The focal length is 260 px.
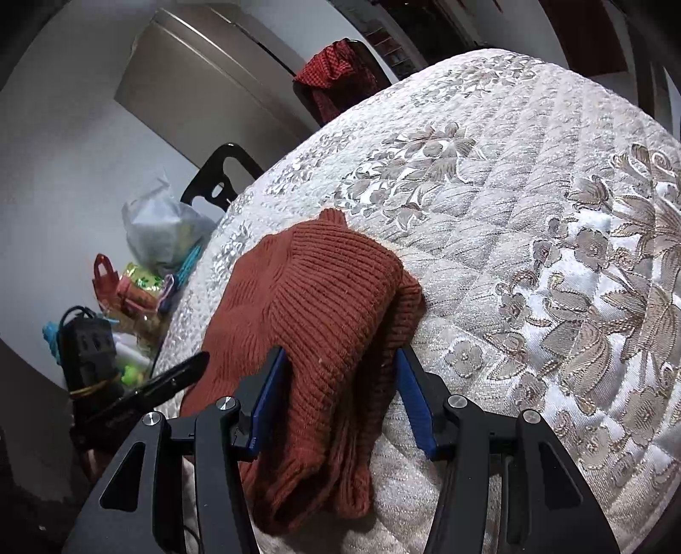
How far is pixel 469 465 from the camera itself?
0.05 metres

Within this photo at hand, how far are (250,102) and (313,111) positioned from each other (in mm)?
292

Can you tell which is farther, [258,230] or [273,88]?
[273,88]

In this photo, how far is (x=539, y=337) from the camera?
8.2 cm

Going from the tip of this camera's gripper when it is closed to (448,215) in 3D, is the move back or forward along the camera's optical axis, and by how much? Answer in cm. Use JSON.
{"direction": "forward", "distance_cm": 2.3}

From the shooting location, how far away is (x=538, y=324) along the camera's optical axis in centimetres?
8.5

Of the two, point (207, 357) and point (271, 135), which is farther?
point (271, 135)

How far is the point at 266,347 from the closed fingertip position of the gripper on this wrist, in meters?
0.04

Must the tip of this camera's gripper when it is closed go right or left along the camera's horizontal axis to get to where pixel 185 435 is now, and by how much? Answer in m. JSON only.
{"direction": "left", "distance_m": 0.051}

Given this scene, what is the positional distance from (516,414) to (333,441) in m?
0.08

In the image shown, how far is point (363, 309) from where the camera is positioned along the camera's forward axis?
11.7 centimetres

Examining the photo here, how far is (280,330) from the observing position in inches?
5.24

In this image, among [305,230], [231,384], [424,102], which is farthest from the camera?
[424,102]

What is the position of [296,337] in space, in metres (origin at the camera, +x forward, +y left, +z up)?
(0.125, 0.020, -0.025)

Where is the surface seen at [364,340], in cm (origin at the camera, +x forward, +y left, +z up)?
(11.1, -1.2, -2.3)

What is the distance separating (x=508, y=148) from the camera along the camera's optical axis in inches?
5.58

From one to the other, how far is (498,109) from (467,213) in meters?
0.14

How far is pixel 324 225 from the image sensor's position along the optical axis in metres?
0.17

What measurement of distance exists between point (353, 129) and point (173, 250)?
0.81 m

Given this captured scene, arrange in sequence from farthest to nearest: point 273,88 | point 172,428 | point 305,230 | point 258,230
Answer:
point 273,88 → point 258,230 → point 305,230 → point 172,428

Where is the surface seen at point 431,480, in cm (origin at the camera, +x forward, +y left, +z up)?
(8.0, -3.8, -7.9)

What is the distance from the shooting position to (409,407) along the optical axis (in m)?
0.09

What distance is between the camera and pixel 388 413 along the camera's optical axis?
0.11 meters

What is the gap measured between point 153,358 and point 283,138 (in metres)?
1.04

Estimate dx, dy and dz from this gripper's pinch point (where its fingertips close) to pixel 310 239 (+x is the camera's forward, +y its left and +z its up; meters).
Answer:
(0.039, 0.019, 0.067)

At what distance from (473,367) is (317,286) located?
8.6 centimetres

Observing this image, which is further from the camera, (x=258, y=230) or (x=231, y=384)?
(x=258, y=230)
